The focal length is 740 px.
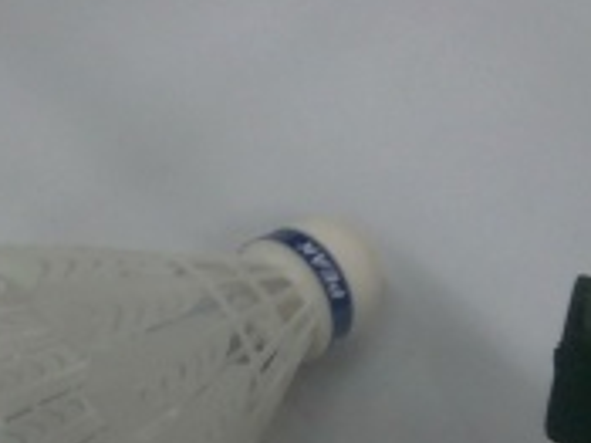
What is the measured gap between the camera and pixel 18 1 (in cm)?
18.5

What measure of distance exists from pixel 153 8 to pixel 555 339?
12.6 centimetres

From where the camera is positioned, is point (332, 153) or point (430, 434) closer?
point (430, 434)

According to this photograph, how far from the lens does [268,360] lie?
0.109 metres

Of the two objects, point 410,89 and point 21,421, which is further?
point 410,89

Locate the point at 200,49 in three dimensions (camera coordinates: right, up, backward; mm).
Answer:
(-25, 44, -189)

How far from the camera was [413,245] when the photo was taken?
0.174m

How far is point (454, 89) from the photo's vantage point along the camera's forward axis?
0.650 feet

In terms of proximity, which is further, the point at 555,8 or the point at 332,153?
the point at 555,8

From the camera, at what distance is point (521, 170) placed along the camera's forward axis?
0.190m

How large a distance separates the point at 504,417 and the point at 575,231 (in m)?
0.051

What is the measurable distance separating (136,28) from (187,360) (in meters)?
0.113

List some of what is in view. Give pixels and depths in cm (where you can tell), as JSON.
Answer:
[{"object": "loose shuttlecock", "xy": [180, 393]}, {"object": "table", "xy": [565, 76], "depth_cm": 20.7}]

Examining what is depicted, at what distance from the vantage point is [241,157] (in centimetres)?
17.6

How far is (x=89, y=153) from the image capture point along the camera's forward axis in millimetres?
168

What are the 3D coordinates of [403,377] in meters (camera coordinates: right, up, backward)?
(0.022, -0.033, -0.158)

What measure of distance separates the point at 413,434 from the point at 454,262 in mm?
42

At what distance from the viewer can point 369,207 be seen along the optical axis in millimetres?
176
